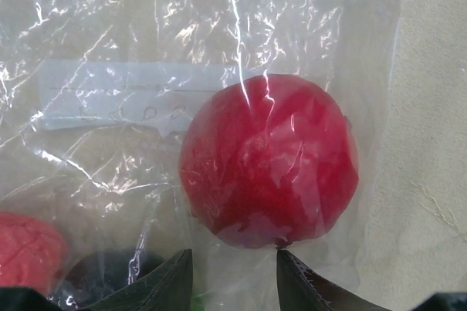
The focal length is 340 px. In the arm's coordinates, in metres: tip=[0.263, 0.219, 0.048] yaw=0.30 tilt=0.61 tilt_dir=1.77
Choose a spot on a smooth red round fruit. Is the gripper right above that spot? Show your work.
Smooth red round fruit: pixel (269, 175)
Where the gripper would land: (229, 224)
Offset right in the picture ≈ 0.011 m
Offset up in the picture ≈ 0.038 m
Picture right, in the arm's axes = (cos(yaw), sin(yaw)) = (cos(0.30), sin(0.30)) = (0.955, 0.296)
Picture up, in the arm's axes = (-sin(yaw), cos(yaw)) = (-0.296, 0.955)
Move = offset right * picture right + offset up * picture up = 0.011 * (0.955, 0.296) + 0.038 * (-0.296, 0.955) = (-0.001, 0.040) m
New position = tip + move = (0.263, 0.219) + (-0.001, 0.040) = (0.262, 0.259) m
Distance to move = sqrt((-0.001)^2 + 0.040^2) = 0.040 m
Lined up (within 0.02 m)? 0.040 >= 0.02, so no
